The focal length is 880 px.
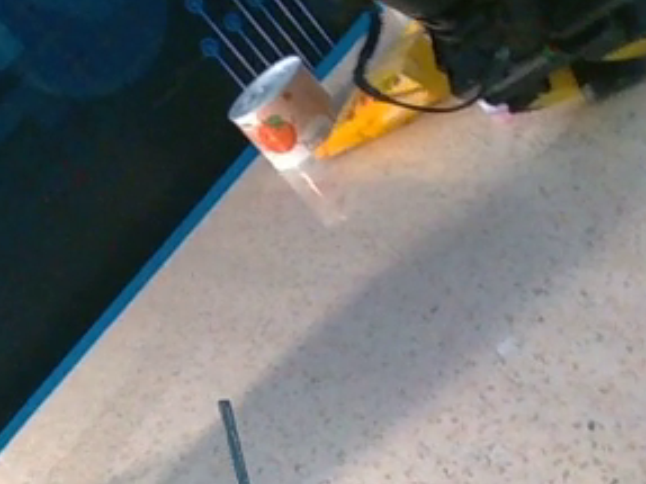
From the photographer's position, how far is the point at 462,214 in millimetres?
503

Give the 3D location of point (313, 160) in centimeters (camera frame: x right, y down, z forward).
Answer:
(-0.8, -6.5, 72.6)

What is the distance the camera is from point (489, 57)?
1.422ft

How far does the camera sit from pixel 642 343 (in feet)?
1.113

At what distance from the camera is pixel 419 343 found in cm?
43.6

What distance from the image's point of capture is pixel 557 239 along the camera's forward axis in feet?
1.397

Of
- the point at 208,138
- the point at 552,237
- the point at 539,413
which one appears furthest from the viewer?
the point at 208,138

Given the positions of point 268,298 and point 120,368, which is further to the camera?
point 120,368

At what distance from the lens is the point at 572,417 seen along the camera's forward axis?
333mm

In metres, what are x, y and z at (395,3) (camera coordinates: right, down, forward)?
(0.030, -0.100, 0.381)

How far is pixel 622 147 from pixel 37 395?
1.872 ft

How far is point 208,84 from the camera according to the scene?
892 millimetres

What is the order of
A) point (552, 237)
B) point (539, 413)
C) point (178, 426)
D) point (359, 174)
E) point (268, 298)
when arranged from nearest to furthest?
1. point (539, 413)
2. point (552, 237)
3. point (178, 426)
4. point (268, 298)
5. point (359, 174)

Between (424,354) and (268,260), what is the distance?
23.5cm

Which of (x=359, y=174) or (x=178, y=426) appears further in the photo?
(x=359, y=174)

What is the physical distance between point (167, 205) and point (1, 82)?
192 mm

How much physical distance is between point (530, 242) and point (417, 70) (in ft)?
0.671

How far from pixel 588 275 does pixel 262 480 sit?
0.609 ft

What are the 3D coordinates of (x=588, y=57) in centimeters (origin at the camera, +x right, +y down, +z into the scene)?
(12.6, -8.7, 43.2)

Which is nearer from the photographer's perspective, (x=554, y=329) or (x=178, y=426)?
(x=554, y=329)

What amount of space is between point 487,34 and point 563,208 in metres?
0.095

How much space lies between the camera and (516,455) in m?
0.338

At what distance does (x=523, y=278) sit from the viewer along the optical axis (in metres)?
0.420
